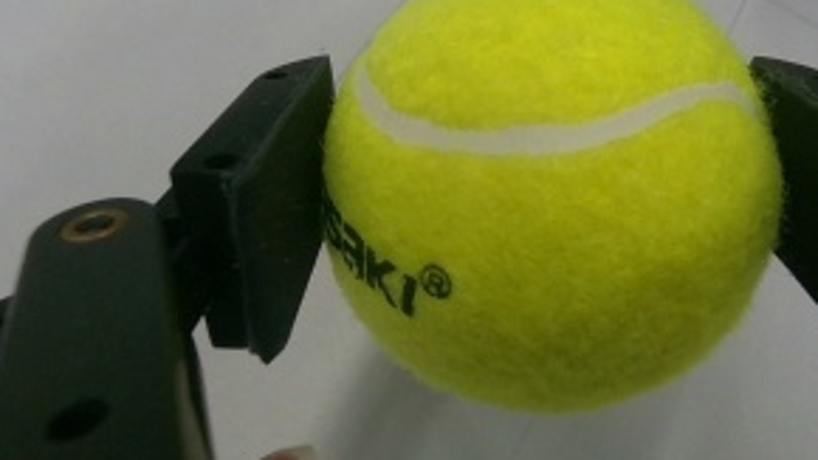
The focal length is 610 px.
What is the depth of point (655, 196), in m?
0.077
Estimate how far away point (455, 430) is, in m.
0.144
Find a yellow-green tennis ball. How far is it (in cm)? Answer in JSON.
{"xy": [554, 173], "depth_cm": 7.6}
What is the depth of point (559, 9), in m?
0.084
